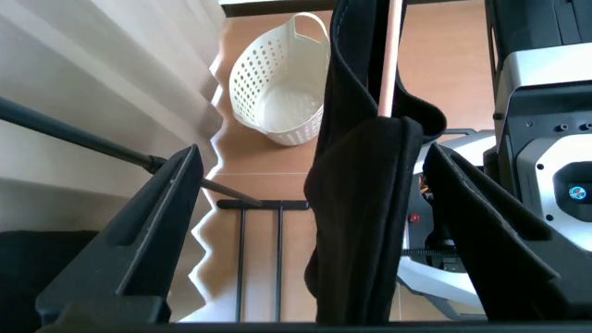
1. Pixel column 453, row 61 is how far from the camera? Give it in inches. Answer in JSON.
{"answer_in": 49.9}
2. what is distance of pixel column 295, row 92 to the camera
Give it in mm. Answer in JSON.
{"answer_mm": 1361}
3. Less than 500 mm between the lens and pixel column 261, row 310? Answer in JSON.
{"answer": false}
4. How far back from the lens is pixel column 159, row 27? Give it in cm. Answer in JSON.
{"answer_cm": 86.9}
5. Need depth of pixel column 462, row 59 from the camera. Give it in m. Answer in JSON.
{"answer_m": 1.261}
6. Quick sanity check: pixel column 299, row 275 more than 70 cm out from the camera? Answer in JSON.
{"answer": true}
